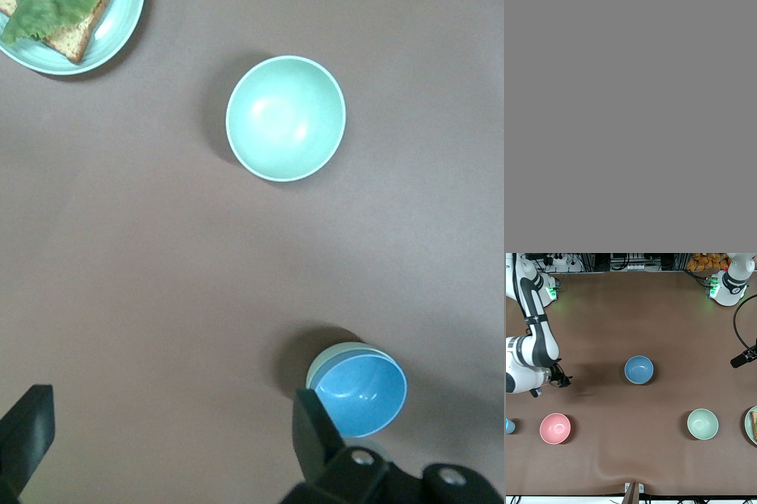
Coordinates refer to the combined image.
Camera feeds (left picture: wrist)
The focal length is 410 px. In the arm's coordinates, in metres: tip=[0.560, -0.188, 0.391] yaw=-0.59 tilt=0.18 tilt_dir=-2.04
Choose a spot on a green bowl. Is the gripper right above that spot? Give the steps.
Green bowl: at (323, 362)
Going straight down, the gripper lands at: (184, 226)
Error right in the image ≈ 0.183 m
Error up in the image ≈ -0.185 m
Image right, in the arm's axes = (cos(yaw), sin(yaw)) = (cos(-0.59), sin(-0.59)) = (0.831, -0.556)
Image up, in the arm's axes = (-sin(yaw), cos(yaw)) = (0.556, 0.831)
Move = error right * image right + error up * image up = 0.183 * (0.831, -0.556) + (-0.185) * (0.556, 0.831) = (0.049, -0.255) m
Target = tip + move = (0.560, -0.188) + (0.049, -0.255) = (0.609, -0.443) m
Length of the move = sqrt(0.049^2 + (-0.255)^2) = 0.260 m
Lined up (within 0.02 m)? 0.260 >= 0.02, so no
